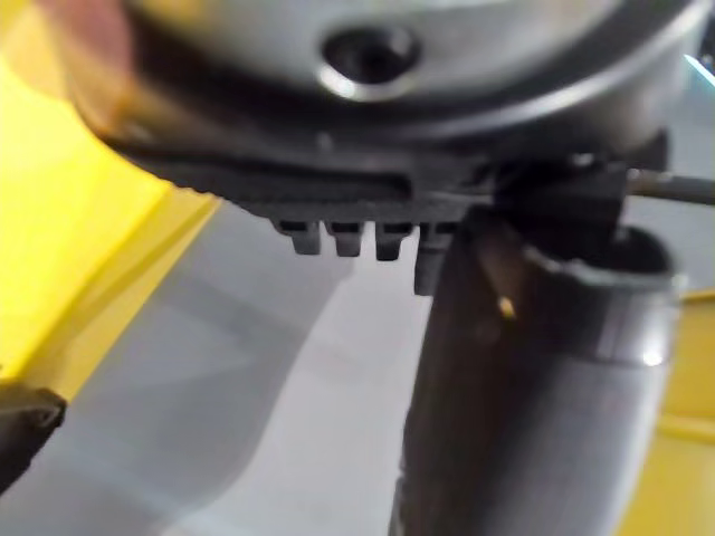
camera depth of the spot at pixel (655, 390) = 5 centimetres
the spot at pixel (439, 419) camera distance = 6 centimetres
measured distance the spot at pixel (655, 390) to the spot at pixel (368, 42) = 6 centimetres
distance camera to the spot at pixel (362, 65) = 5 centimetres
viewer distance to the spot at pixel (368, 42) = 4 centimetres
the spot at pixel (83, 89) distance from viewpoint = 5 centimetres
